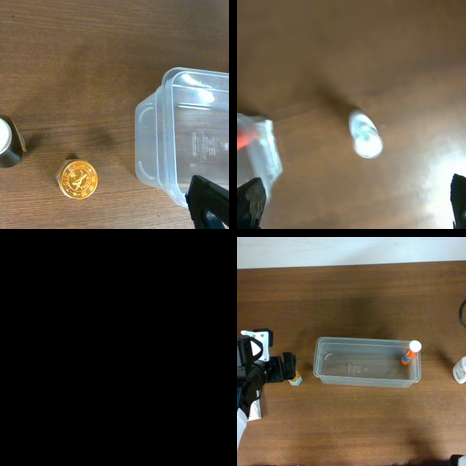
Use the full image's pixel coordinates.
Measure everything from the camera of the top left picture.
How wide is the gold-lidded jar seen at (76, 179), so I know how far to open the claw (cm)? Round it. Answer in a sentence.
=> To fit around the gold-lidded jar seen at (76, 179), the fingers should spread 4 cm.
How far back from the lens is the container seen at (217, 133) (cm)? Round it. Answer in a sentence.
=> Looking through the camera, the container seen at (217, 133) is about 32 cm away.
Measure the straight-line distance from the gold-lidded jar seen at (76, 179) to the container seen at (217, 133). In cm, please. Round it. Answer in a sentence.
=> The real-world distance between the gold-lidded jar seen at (76, 179) and the container seen at (217, 133) is approximately 24 cm.
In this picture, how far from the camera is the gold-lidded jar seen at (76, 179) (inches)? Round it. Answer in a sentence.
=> The estimated depth of the gold-lidded jar seen at (76, 179) from the camera is 8 in.
